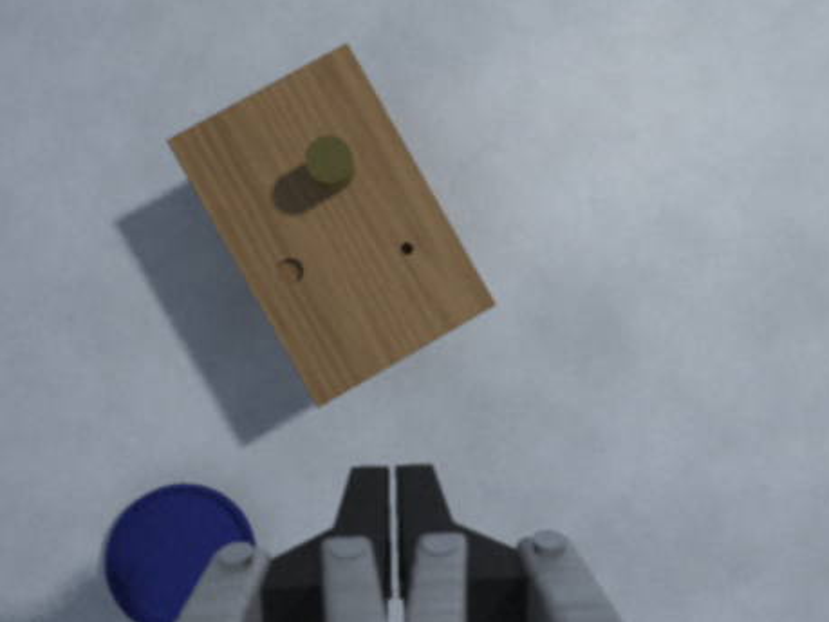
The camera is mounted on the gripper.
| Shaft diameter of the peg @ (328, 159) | 0.015 m |
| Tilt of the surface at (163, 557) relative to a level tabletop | 0° |
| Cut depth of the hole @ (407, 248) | 0.006 m |
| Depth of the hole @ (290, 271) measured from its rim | 0.004 m |
